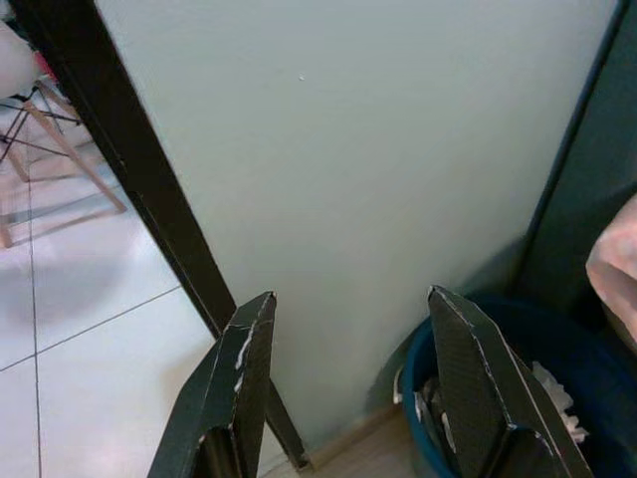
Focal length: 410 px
| depth of point <44, 24> | 183 mm |
| point <322, 295> depth (from camera) | 432 mm |
| camera-to-point <37, 318> distance | 1045 mm |
| point <89, 73> distance to camera | 200 mm |
| camera depth of point <87, 57> | 195 mm |
| depth at point <231, 138> | 257 mm |
| depth of point <509, 89> | 375 mm |
